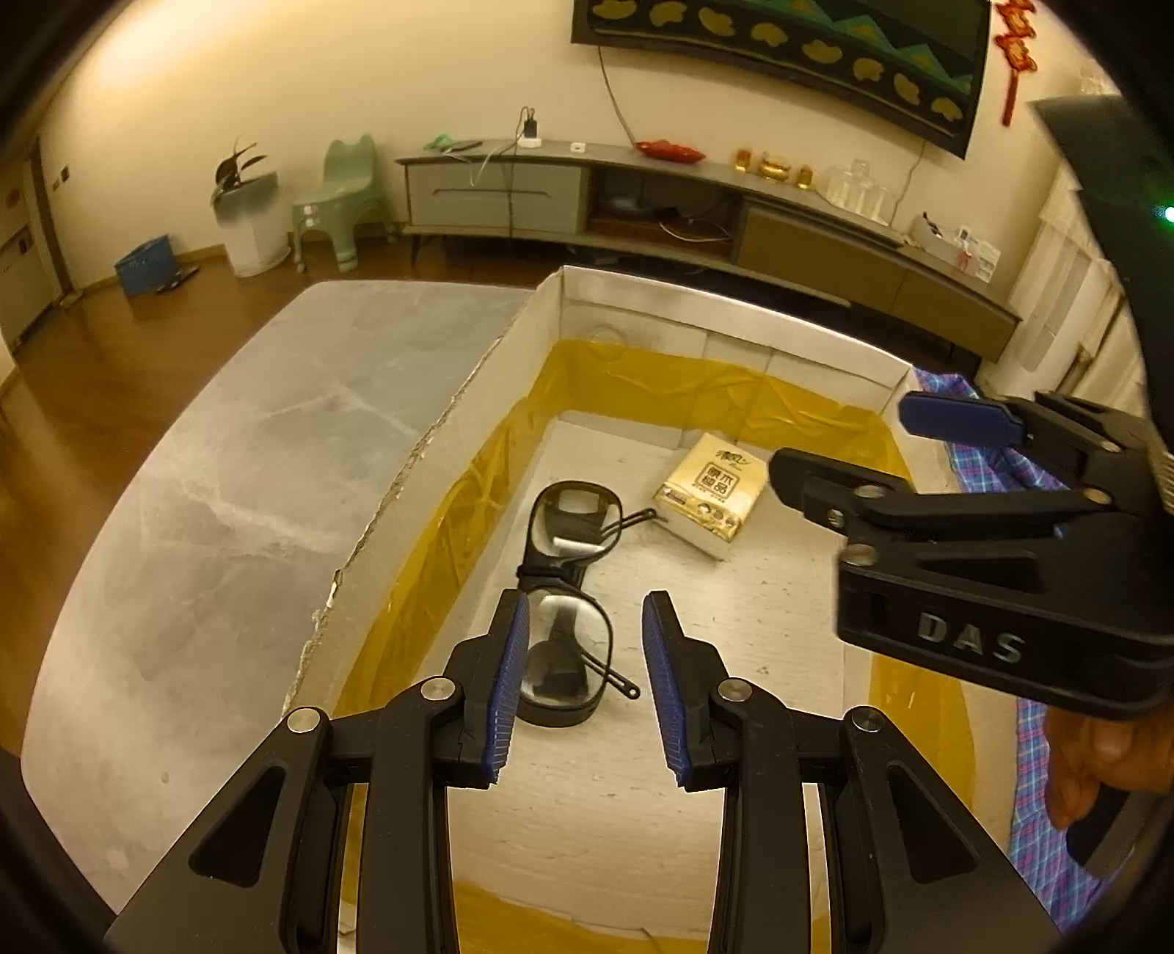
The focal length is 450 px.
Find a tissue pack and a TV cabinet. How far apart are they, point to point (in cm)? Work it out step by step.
Tissue pack: at (709, 494), depth: about 26.4 cm
TV cabinet: at (661, 197), depth: about 135.3 cm
Difference across the image: about 105.1 cm
Depth difference = 135.3 - 26.4 = 108.9 cm
Total distance = sqrt(difference across the image^2 + depth difference^2) = sqrt(105.1^2 + 108.9^2) = 151.3 cm
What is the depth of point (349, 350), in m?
0.381
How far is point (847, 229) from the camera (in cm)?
106.5
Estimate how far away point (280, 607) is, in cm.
22.4
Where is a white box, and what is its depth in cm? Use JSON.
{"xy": [412, 469], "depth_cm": 13.9}
